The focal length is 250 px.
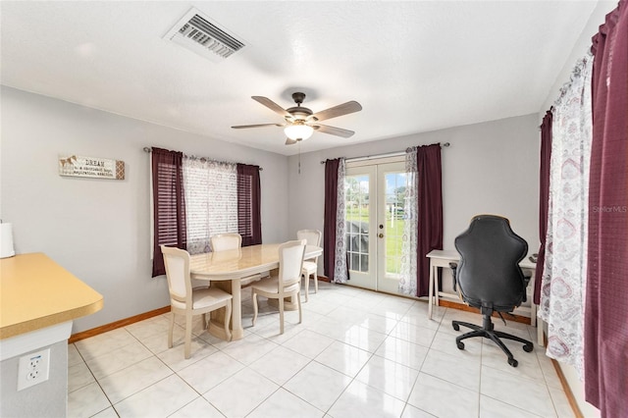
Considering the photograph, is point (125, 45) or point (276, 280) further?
point (276, 280)

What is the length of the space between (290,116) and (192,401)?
92.6 inches

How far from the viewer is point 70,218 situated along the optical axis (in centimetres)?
252

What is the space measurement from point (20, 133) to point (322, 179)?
3.68 meters

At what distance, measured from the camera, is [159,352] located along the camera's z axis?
91.7 inches

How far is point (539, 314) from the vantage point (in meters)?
1.87

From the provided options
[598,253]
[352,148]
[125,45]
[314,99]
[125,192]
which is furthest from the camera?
[352,148]

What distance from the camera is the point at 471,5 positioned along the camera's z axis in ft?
4.39

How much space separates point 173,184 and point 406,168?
10.6ft

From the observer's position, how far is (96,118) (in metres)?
2.69

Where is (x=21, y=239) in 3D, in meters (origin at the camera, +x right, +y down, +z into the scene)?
(-2.64, 0.28, 2.25)

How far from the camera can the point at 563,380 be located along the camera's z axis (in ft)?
6.15

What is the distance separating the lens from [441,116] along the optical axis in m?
2.96

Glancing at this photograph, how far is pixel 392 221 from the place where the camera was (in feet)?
12.8

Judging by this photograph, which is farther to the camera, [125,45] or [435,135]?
[435,135]

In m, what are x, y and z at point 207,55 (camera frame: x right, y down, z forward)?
(-0.75, -1.09, 1.76)

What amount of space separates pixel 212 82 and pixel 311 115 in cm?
89

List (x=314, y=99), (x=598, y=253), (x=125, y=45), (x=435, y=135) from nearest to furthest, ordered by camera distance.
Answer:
(x=598, y=253)
(x=125, y=45)
(x=314, y=99)
(x=435, y=135)

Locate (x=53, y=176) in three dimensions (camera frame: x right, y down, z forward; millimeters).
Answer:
(-2534, -320, 2428)

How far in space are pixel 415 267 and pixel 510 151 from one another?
188cm

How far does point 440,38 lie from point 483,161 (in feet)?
6.98

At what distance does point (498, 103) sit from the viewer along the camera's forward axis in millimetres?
2627

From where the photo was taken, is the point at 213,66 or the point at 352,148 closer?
the point at 213,66
